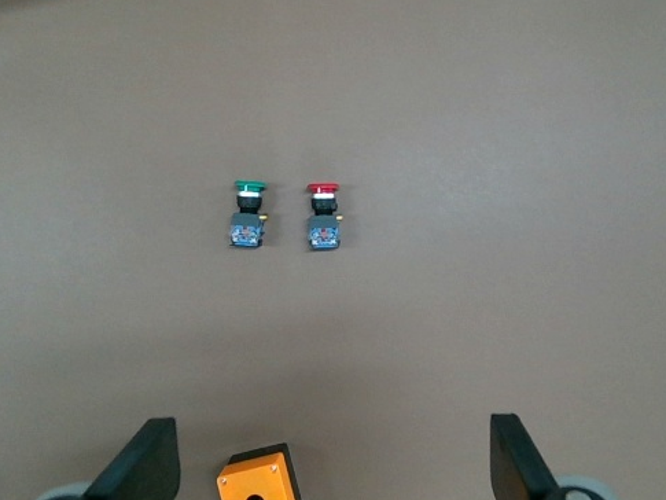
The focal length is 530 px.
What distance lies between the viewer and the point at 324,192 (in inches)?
24.82

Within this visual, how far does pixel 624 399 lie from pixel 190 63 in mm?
679

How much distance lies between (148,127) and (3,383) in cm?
36.9

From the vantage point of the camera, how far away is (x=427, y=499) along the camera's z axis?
0.656 meters

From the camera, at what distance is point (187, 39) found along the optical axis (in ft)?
2.182

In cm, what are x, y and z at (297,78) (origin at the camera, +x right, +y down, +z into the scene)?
(-4.4, -21.2, 65.5)

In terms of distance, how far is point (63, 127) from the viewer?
0.681 meters

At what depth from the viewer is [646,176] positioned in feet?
2.045

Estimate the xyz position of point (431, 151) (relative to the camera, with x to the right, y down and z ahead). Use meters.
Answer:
(0.122, -0.121, 0.645)

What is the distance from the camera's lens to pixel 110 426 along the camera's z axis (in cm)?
68.5

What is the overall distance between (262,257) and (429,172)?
230mm

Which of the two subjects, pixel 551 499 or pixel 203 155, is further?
pixel 203 155

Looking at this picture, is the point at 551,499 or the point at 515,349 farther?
the point at 515,349

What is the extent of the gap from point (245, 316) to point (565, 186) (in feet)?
1.397

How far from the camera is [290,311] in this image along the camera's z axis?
664 millimetres

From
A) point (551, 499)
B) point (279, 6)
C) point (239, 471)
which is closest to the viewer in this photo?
point (551, 499)

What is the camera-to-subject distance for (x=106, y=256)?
68.0cm

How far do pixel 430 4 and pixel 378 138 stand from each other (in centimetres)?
17.8

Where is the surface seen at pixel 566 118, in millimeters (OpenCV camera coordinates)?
(288, -161, 630)

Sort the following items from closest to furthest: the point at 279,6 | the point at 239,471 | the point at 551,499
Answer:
the point at 551,499 < the point at 239,471 < the point at 279,6

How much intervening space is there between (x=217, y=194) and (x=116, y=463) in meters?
0.559

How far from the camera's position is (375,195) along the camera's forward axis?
2.139ft
